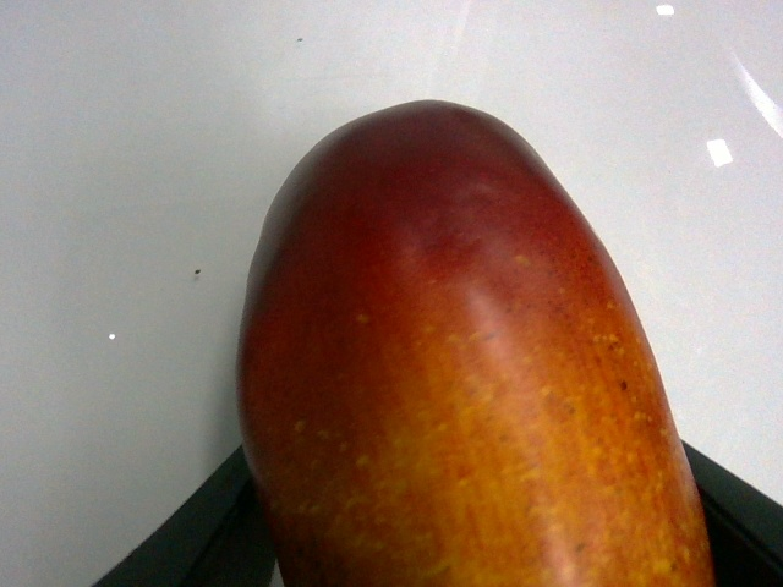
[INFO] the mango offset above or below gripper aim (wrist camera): 0.034 m up
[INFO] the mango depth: 0.058 m
